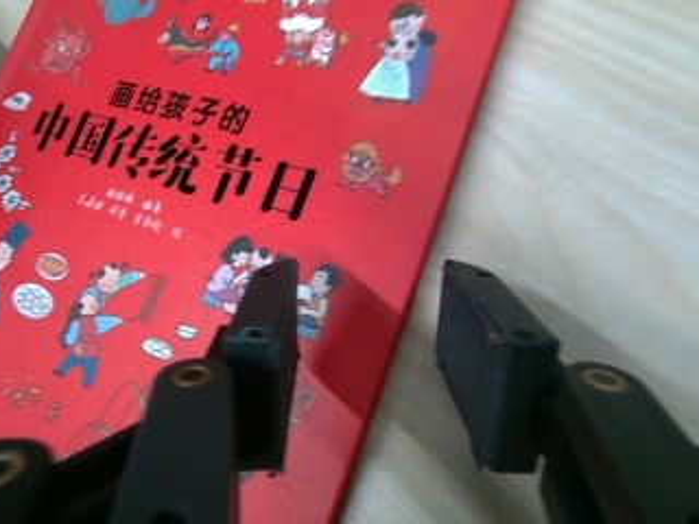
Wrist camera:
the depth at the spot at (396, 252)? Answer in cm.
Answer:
12.9 cm.
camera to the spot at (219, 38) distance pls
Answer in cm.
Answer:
16.2 cm.
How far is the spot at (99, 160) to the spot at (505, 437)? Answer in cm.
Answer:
15.7 cm.
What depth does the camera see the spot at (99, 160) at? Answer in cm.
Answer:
16.3 cm.
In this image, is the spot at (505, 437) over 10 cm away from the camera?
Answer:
Nope.
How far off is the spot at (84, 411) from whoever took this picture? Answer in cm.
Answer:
14.3 cm.
